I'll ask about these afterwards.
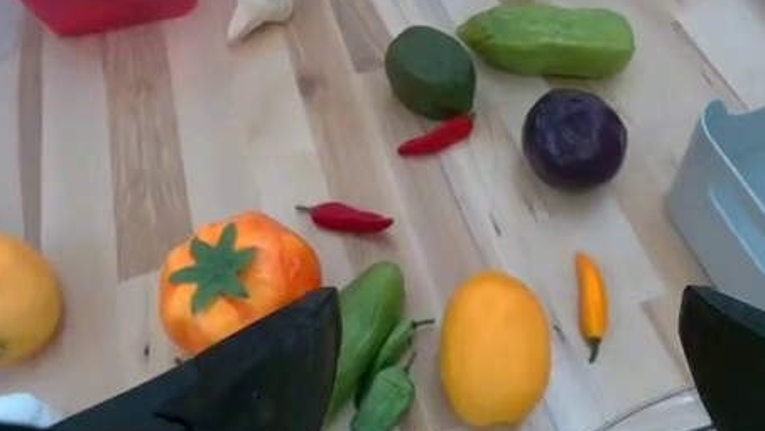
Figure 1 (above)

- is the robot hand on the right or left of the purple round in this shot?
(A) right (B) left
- (B) left
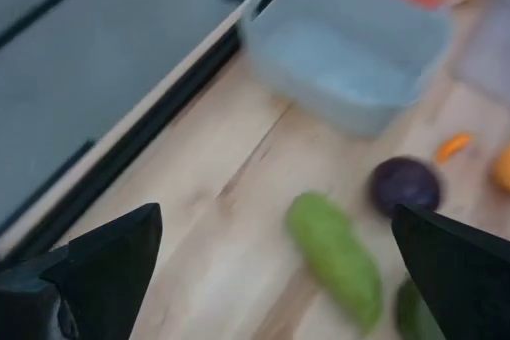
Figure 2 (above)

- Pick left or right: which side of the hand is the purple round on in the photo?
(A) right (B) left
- (A) right
